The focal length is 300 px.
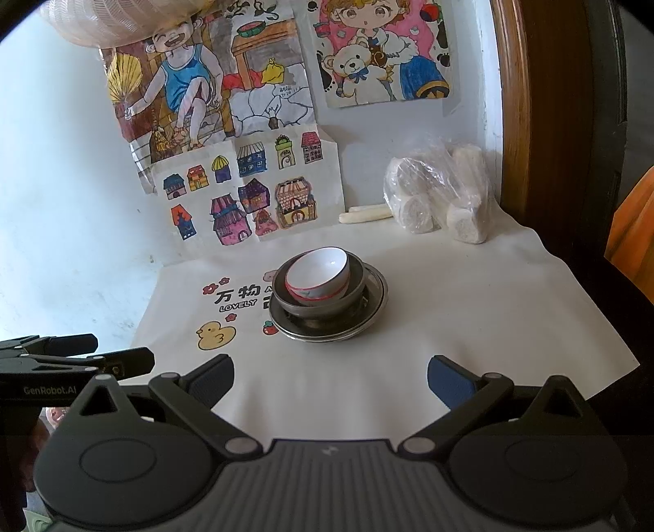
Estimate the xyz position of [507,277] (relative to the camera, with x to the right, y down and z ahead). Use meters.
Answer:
(0.258, -0.011, 0.400)

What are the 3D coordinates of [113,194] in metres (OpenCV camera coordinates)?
(-0.480, -0.199, 0.516)

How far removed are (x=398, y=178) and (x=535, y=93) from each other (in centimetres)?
31.4

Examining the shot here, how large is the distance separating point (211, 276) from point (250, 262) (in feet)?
0.27

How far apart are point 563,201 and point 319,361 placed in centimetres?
56.4

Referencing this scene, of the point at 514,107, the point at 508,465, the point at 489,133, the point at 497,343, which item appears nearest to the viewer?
the point at 508,465

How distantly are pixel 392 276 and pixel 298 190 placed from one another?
0.27m

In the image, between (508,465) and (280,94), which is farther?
(280,94)

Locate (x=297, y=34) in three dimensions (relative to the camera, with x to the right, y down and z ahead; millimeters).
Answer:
(-64, -447, 402)

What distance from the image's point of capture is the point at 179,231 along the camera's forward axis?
0.60 meters

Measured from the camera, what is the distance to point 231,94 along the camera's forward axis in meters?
0.46

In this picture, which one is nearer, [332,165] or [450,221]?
[450,221]

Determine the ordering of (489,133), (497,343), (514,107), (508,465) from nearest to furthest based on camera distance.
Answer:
(508,465) < (497,343) < (514,107) < (489,133)

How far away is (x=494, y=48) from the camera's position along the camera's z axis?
389 mm

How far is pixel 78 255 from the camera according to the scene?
0.58m

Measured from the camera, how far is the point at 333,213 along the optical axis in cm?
61.8

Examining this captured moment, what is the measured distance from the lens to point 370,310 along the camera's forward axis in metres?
0.38

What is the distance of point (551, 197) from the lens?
1.552 feet

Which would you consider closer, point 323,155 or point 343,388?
point 343,388

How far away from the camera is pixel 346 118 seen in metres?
0.51

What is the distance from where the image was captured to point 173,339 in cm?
44.1

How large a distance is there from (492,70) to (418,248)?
0.41 m

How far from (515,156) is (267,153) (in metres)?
0.48
